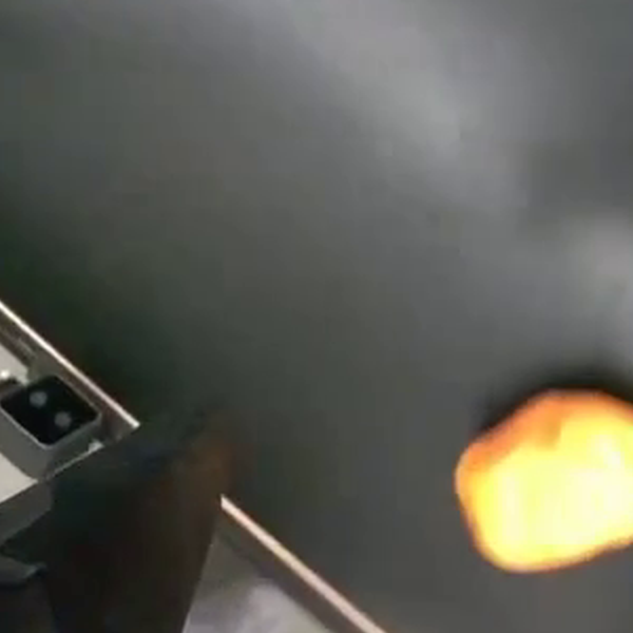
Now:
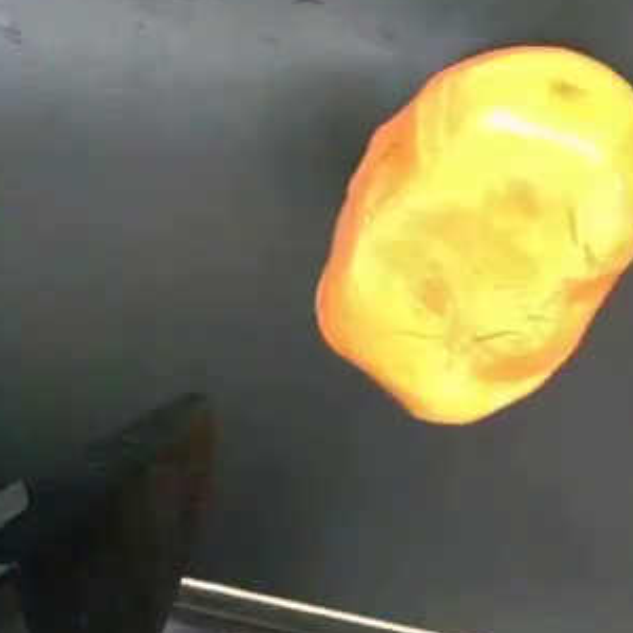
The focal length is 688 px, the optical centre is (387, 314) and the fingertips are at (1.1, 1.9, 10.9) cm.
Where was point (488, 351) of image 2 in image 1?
[541, 541]
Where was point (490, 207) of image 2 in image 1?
[575, 485]
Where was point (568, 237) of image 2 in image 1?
[603, 515]
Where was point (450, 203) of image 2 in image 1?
[558, 472]
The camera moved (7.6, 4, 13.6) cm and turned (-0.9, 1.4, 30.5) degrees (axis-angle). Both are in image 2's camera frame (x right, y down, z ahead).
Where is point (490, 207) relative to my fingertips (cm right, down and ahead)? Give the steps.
Match in image 1: (575, 485)
Lens distortion: small
Corrected for the turn = (575, 485) rotated by (0.9, -1.4, -30.5) degrees = (615, 359)
Shift in y = 359 - 207 = 152 px
Pixels from centre = 359 - 314 = 45 px
Depth = (focal length * move down - pixels from centre * move ahead) / shift = (688 * 4 - 45 * 13.6) / 152 = (2752 - 612) / 152 = 2140 / 152 = 14.1 cm
Right of the camera = (x - centre x) * depth / focal length = (490 - 387) * 14.1 / 688 = 2.1 cm
Down from the camera = (y - centre y) * depth / focal length = (207 - 314) * 14.1 / 688 = -2.2 cm
Offset = (right, down, depth) - fingertips = (2.1, -2.2, 14.1) - (1.1, 1.9, 10.9) = (1.0, -4.1, 3.2) cm
Would the fingertips close on that exact spot? no
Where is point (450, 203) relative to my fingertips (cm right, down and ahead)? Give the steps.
Match in image 1: (558, 472)
Lens distortion: small
Corrected for the turn = (558, 472) rotated by (0.9, -1.4, -30.5) degrees = (594, 357)
Shift in y = 357 - 203 = 154 px
Pixels from centre = 357 - 314 = 43 px
Depth = (focal length * move down - pixels from centre * move ahead) / shift = (688 * 4 - 43 * 13.6) / 154 = (2752 - 584.8) / 154 = 2167.2 / 154 = 14.1 cm
Right of the camera = (x - centre x) * depth / focal length = (450 - 387) * 14.1 / 688 = 1.3 cm
Down from the camera = (y - centre y) * depth / focal length = (203 - 314) * 14.1 / 688 = -2.3 cm
Offset = (right, down, depth) - fingertips = (1.3, -2.3, 14.1) - (1.1, 1.9, 10.9) = (0.2, -4.2, 3.2) cm
Would the fingertips close on that exact spot? no
